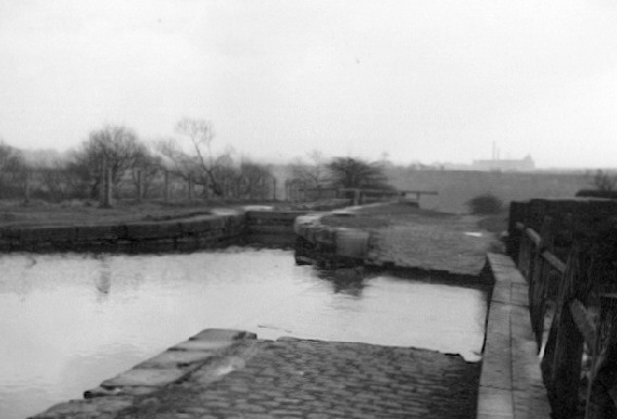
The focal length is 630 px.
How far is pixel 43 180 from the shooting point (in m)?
17.6

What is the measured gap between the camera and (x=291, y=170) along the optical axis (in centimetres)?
2963

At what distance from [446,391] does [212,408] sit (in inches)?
64.2

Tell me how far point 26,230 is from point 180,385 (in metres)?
8.97

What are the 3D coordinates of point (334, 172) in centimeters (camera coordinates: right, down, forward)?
(109, -161, 2698)

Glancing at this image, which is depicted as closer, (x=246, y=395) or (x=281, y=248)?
(x=246, y=395)

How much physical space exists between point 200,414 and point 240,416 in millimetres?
237

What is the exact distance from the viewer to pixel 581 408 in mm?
5551

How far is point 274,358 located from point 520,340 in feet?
6.63

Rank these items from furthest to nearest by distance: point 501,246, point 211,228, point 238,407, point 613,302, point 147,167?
point 147,167, point 211,228, point 501,246, point 238,407, point 613,302

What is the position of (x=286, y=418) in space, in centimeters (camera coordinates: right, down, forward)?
(-13, 123, 365)

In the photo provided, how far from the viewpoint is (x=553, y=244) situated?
6195 millimetres

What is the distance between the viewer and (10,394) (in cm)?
435

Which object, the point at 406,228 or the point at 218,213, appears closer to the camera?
the point at 406,228

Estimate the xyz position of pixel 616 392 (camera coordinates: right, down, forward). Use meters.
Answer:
(1.28, 0.76, 2.62)

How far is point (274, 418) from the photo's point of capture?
3.64 metres

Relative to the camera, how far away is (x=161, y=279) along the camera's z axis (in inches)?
367

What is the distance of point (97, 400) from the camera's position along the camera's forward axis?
12.2 ft

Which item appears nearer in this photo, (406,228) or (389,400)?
(389,400)

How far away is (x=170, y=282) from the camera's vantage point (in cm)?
908

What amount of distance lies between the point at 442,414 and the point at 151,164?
20646 millimetres

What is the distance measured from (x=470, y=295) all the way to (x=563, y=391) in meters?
4.83

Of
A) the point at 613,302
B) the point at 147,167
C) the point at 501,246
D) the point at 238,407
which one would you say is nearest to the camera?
the point at 613,302
